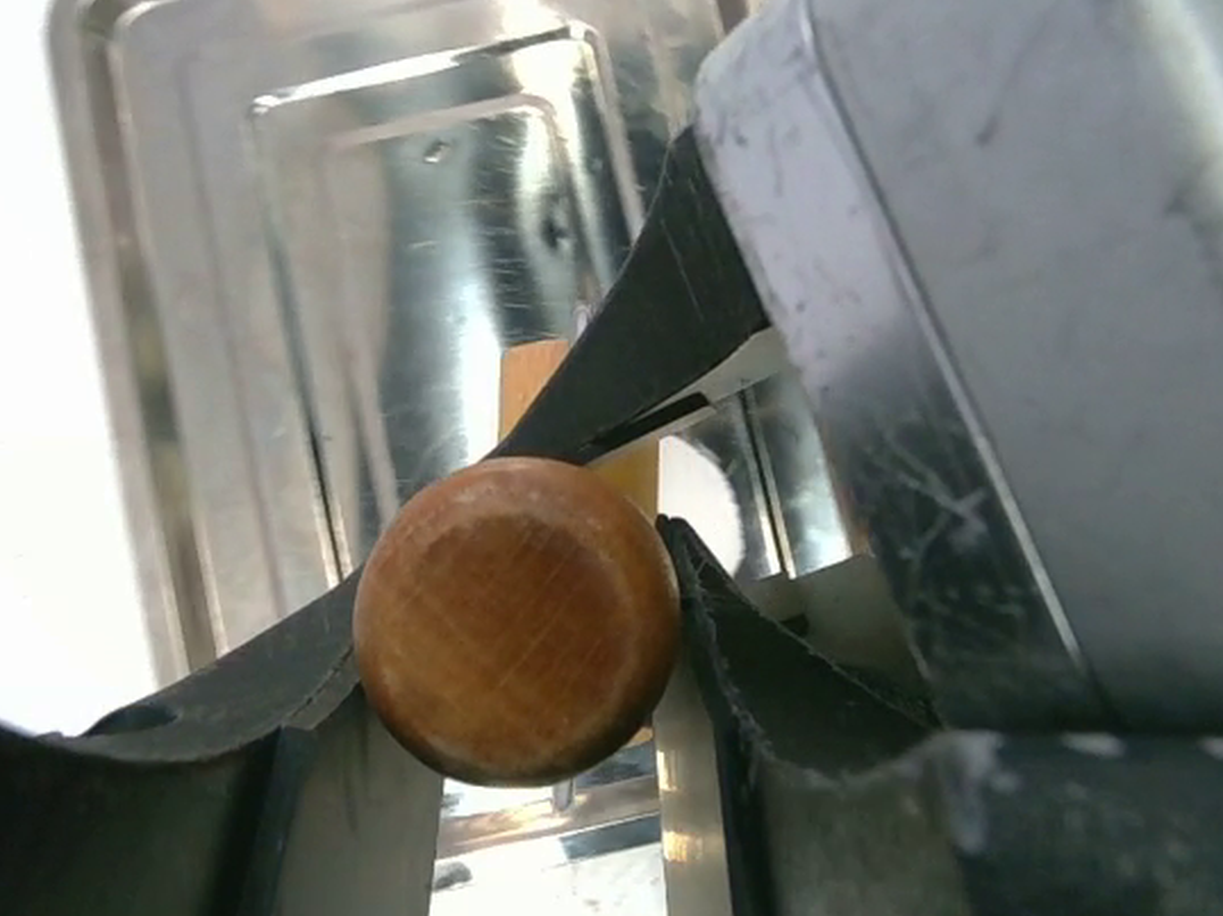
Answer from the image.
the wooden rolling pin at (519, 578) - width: 0.03 m
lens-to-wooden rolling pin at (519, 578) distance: 0.09 m
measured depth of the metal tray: 0.36 m
